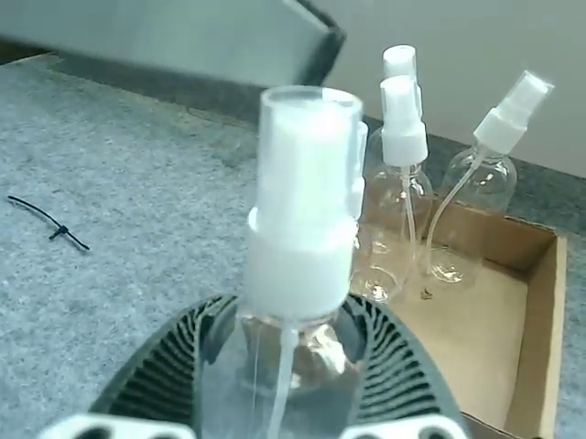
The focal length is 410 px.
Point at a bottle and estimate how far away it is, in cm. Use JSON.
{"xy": [481, 174], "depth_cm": 24.4}
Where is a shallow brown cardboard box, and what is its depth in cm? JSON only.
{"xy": [491, 336], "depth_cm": 26.0}
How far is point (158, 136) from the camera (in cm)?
44.2
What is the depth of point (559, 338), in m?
0.21
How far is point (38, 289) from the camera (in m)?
0.28
